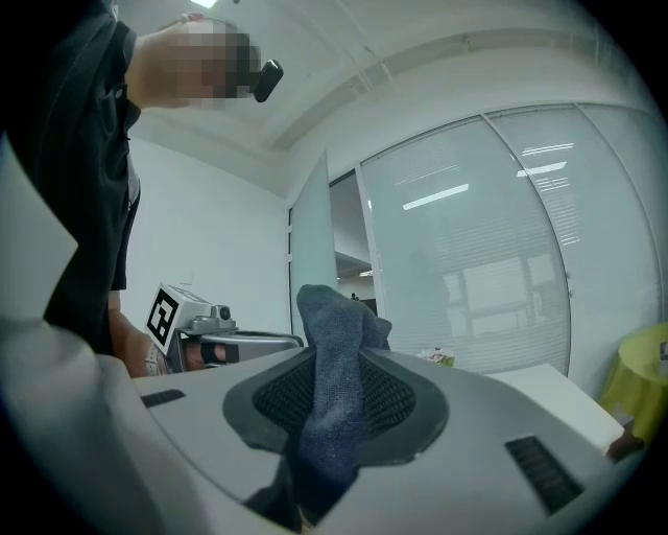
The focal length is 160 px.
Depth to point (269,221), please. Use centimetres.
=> 153.6
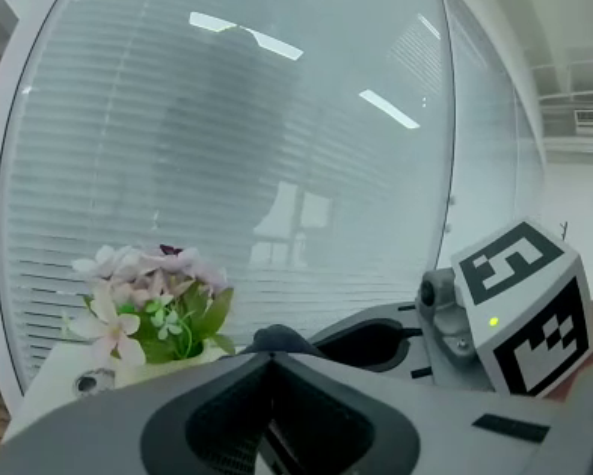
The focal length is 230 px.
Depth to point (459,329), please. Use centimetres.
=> 11.7
